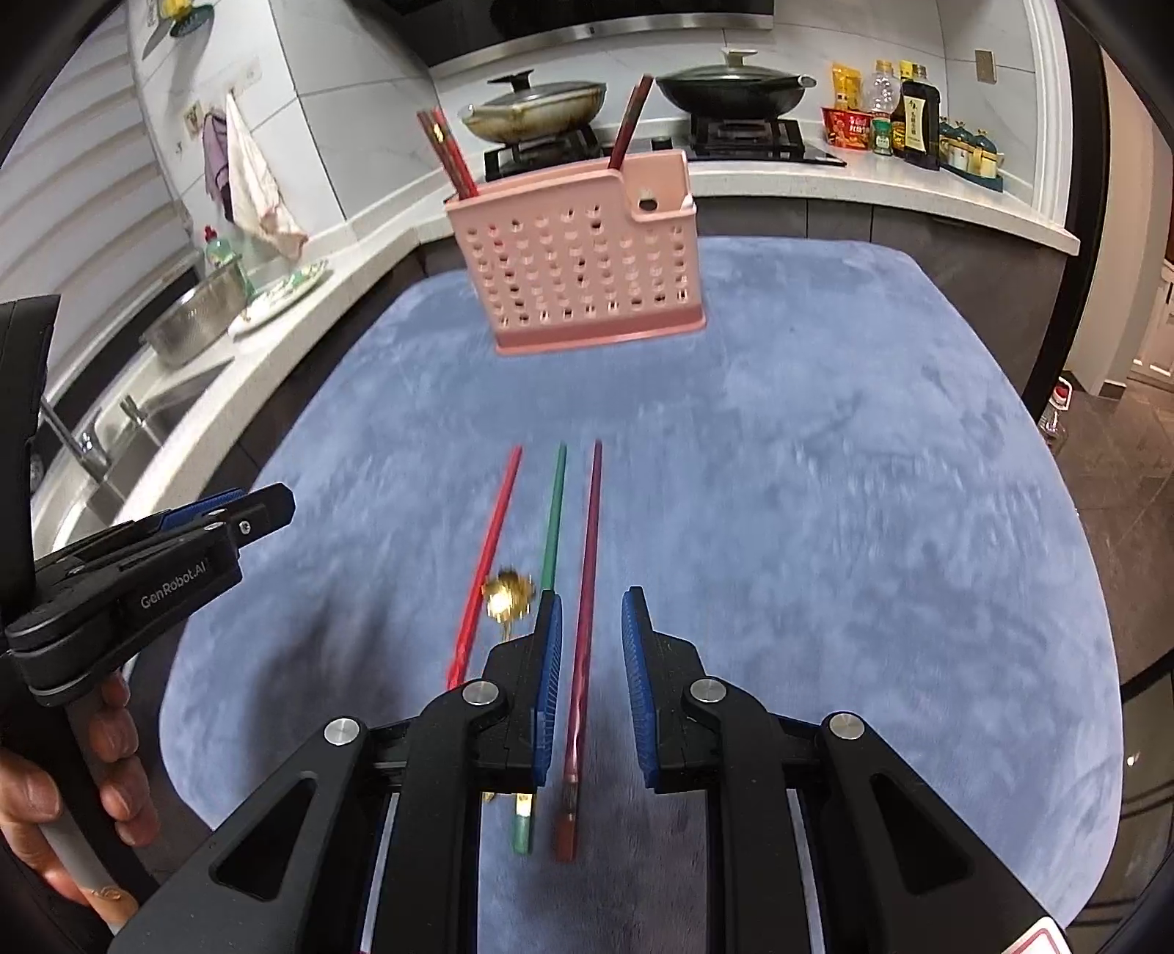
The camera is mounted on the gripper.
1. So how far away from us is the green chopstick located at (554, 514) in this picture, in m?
0.266m
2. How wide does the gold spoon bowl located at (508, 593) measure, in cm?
2.8cm
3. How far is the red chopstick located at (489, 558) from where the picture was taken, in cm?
25.4cm
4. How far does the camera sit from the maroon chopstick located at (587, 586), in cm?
23.3cm
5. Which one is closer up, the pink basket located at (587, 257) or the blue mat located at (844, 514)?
the blue mat
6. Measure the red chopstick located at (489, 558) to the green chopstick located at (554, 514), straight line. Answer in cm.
4.6cm
